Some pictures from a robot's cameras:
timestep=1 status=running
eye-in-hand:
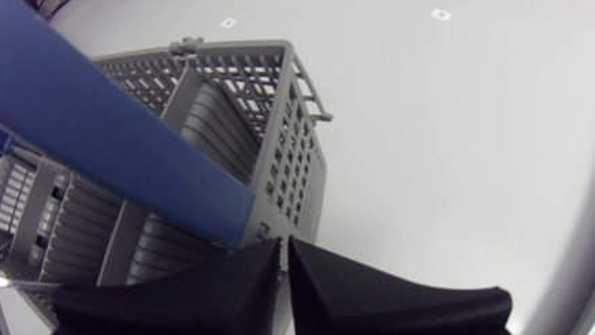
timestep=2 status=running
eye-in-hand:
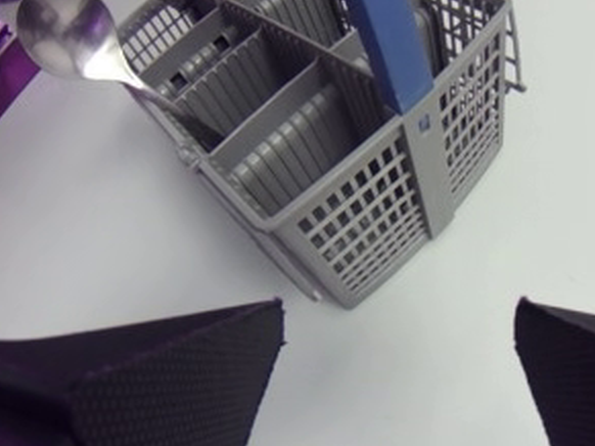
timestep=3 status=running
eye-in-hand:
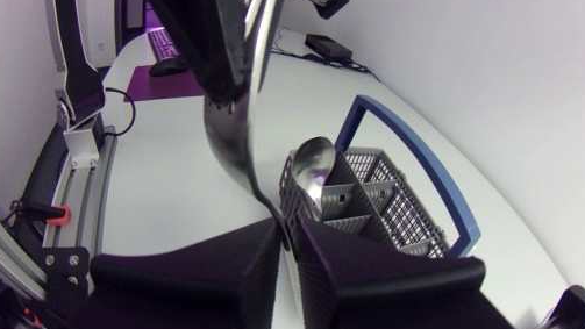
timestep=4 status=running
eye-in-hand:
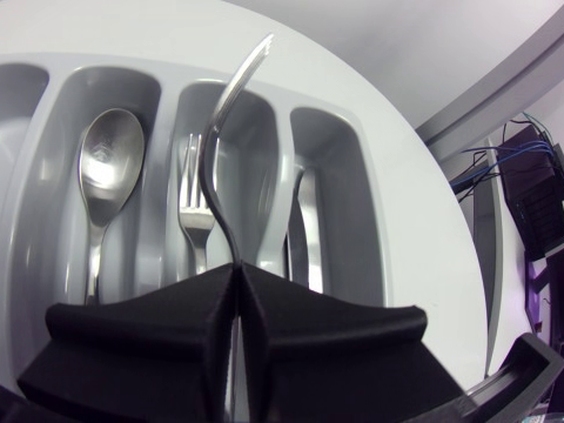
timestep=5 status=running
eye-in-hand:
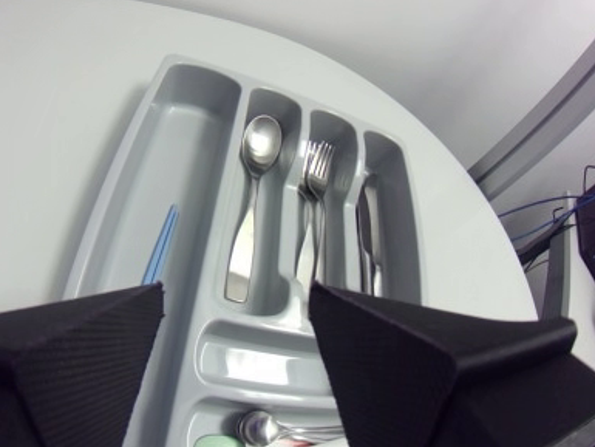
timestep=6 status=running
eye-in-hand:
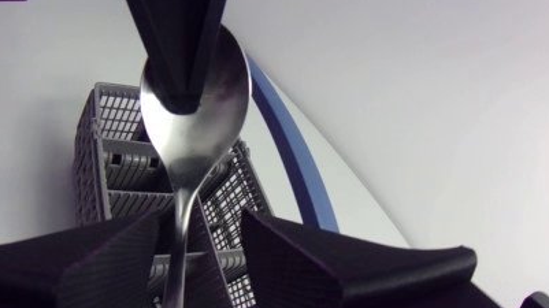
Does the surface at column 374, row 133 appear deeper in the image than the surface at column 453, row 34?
yes

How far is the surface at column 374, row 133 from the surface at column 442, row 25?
approx. 12.0 inches

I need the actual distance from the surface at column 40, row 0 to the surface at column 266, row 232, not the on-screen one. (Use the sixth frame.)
approx. 25.2 inches

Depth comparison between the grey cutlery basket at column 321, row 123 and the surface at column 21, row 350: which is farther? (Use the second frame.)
the grey cutlery basket at column 321, row 123

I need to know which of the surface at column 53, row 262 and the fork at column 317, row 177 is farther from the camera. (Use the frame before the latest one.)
the fork at column 317, row 177

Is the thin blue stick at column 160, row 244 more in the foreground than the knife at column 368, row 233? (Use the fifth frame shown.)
yes

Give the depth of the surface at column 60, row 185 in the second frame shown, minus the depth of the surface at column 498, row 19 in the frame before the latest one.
-3.7 inches

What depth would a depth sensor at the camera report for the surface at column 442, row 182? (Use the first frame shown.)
approx. 7.8 inches

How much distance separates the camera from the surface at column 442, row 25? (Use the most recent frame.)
approx. 22.8 inches

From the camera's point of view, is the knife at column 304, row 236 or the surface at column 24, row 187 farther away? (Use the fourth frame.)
the knife at column 304, row 236

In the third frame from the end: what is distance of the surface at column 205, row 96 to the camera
approx. 5.4 inches

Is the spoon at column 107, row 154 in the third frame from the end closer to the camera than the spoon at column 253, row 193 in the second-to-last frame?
yes

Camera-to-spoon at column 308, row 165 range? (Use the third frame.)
approx. 9.5 inches

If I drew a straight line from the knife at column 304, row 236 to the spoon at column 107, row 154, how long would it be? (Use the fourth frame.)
approx. 5.5 inches

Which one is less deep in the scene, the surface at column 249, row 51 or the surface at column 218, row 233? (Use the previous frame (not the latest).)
the surface at column 218, row 233

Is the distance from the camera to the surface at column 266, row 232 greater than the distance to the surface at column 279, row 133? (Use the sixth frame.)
no

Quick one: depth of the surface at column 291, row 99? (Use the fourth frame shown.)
approx. 6.2 inches

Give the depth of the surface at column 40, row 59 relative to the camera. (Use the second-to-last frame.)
approx. 11.8 inches

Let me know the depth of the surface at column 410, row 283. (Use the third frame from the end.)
approx. 9.6 inches

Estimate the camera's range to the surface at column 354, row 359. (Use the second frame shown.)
approx. 9.9 inches

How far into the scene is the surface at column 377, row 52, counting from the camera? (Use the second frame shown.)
approx. 5.6 inches

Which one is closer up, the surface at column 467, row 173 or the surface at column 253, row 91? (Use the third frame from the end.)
the surface at column 253, row 91

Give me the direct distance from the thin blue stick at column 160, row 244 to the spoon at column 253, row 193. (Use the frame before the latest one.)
approx. 4.1 inches

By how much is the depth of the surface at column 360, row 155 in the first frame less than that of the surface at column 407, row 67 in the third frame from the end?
11.1 inches

